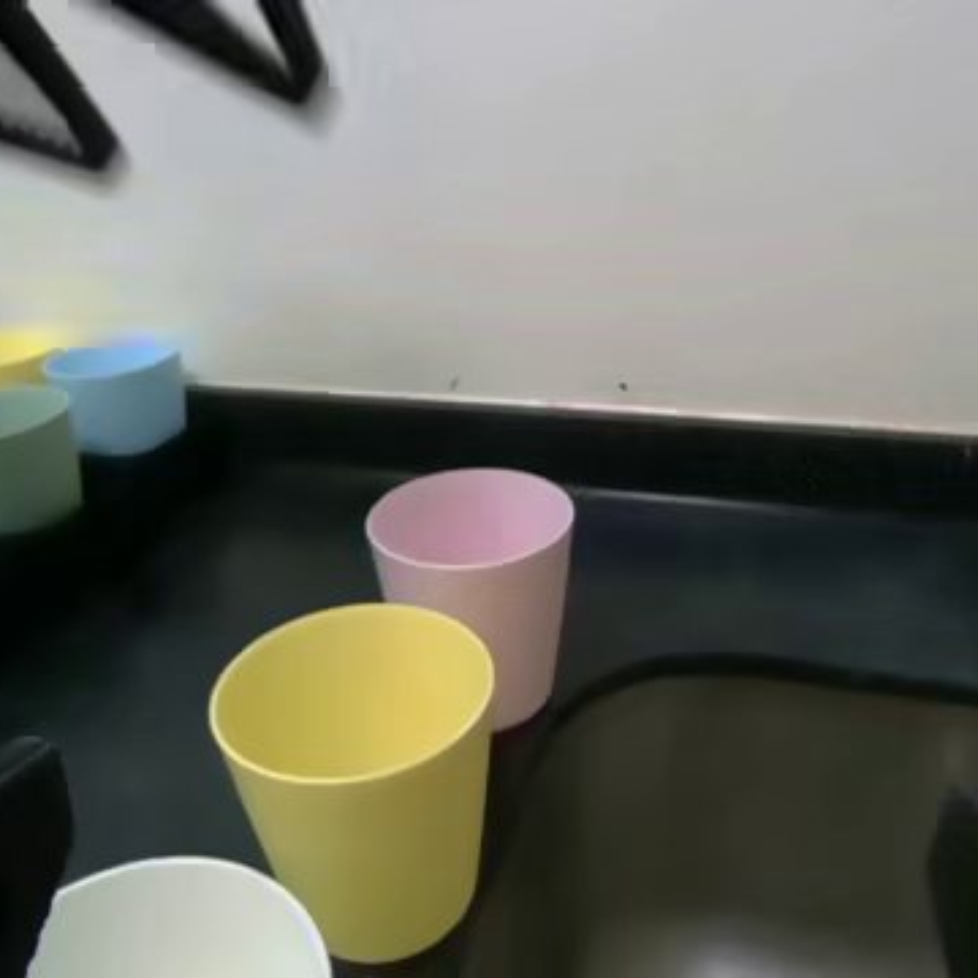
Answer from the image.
Q: After turning the image 90 degrees counterclockwise, is the white cup at (180, 927) above or below the pink cup at (479, 582)?
A: below
Q: Suppose the white cup at (180, 927) leans over sideways onto the pink cup at (479, 582). Which side of the white cup at (180, 927) should be propped, right or left, camera's view?
A: right
